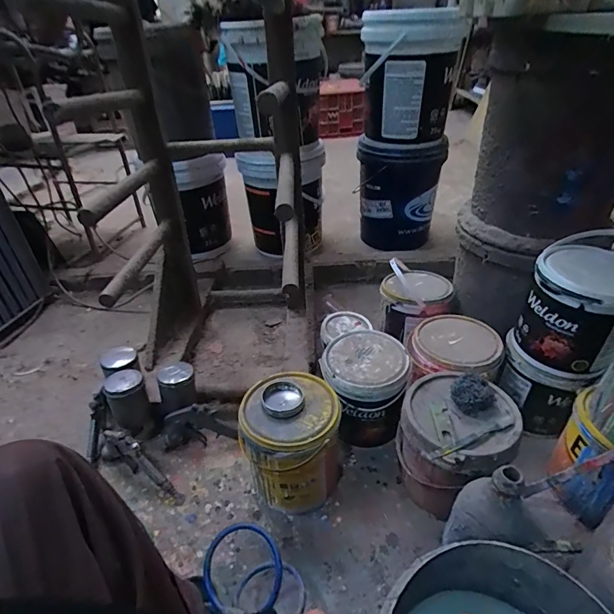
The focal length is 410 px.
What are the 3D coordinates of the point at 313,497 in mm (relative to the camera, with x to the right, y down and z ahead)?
(13, 360, 771)

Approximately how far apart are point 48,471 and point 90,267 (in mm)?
1400

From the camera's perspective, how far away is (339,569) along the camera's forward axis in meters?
0.708

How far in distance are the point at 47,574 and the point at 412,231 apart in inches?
58.01

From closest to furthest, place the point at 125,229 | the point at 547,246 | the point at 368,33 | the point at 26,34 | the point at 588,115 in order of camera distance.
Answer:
the point at 588,115, the point at 547,246, the point at 368,33, the point at 26,34, the point at 125,229

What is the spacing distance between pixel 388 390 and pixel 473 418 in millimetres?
164

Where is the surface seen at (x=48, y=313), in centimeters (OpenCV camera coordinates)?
(-92.3, 2.5, 145.9)

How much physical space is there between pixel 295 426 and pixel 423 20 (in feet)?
3.714

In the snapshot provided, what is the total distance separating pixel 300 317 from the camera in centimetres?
122.6

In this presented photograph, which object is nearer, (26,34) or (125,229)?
(26,34)

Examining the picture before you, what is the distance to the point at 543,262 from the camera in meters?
0.755

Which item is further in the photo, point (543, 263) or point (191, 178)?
point (191, 178)

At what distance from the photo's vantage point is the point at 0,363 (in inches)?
48.35

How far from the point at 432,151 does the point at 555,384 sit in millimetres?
878

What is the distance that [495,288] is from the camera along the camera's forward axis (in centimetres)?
96.5

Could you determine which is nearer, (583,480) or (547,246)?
(583,480)

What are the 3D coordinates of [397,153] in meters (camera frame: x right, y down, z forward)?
(0.308, -0.523, 1.393)

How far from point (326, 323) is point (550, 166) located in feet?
1.941

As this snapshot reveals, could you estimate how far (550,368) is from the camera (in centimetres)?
79.1

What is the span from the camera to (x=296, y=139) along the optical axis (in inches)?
39.18

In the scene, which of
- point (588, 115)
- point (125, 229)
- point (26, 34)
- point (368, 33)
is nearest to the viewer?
point (588, 115)

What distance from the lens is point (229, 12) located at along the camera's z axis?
126.2cm

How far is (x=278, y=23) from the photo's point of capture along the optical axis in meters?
0.842
